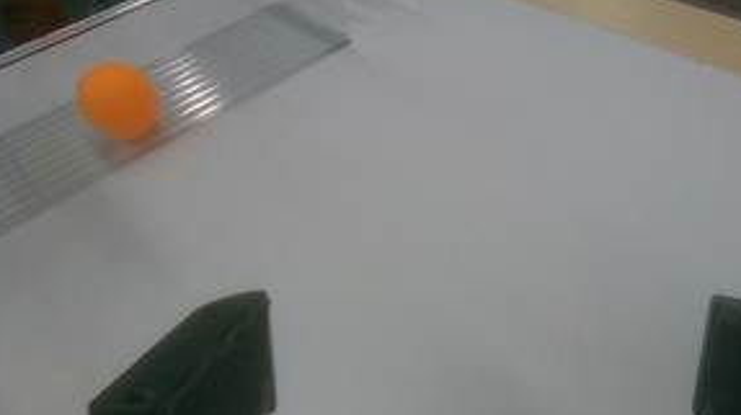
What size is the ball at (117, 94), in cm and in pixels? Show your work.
Physical span ≈ 4.1 cm
Endpoints: (117, 63), (117, 140)
Span in the image = 140 - 63 = 77 px
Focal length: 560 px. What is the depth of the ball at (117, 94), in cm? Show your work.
Depth = focal length · physical span / span in the image = 560 · 4.1 / 77 = 29.8 cm
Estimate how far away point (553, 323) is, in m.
0.222
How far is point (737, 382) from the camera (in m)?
0.088
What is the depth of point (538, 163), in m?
0.282
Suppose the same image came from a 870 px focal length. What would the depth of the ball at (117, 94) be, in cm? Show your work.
Depth = focal length · physical span / span in the image = 870 · 4.1 / 77 = 46.3 cm
